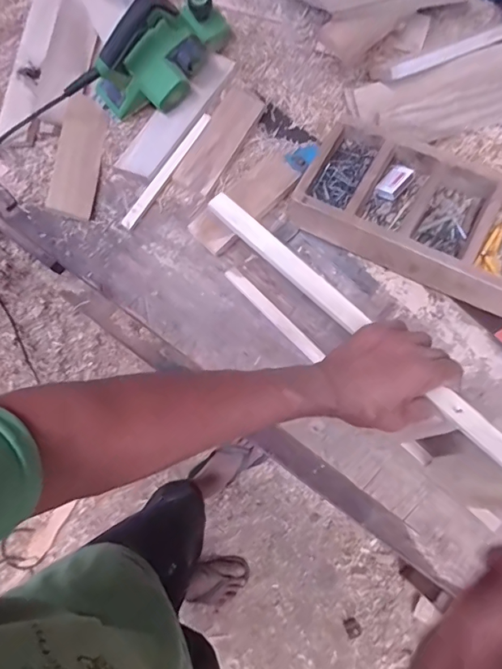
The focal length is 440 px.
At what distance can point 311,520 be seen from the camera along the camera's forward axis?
4.342ft

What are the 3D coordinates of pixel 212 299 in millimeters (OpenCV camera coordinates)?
(-66, -59, 747)

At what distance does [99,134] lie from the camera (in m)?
0.819

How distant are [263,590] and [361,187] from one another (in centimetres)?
118.0

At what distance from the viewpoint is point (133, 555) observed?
25.14 inches

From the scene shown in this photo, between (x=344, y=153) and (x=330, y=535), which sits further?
(x=330, y=535)

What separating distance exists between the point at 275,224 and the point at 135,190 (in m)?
0.265

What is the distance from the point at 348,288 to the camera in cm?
73.3

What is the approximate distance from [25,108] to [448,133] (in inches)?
30.55

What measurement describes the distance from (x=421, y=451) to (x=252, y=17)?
848mm

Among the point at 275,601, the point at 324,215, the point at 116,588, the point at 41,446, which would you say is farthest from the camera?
the point at 275,601

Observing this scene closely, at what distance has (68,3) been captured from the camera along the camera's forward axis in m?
0.851

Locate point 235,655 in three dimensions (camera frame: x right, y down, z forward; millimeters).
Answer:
(-43, 919, 1255)

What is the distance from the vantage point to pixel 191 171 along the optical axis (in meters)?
0.795

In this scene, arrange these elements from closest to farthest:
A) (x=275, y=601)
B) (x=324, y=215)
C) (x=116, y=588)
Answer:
(x=116, y=588) < (x=324, y=215) < (x=275, y=601)

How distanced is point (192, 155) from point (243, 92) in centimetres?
16.6

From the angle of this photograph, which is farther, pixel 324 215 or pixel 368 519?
pixel 368 519

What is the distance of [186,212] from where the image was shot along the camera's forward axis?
0.791 metres

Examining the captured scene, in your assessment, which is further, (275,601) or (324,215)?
(275,601)

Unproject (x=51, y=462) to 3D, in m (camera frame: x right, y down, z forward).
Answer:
(-0.119, 0.076, 0.263)

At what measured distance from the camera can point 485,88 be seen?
731mm

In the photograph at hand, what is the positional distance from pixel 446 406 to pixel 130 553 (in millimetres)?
489

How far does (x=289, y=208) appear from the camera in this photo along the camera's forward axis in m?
0.776
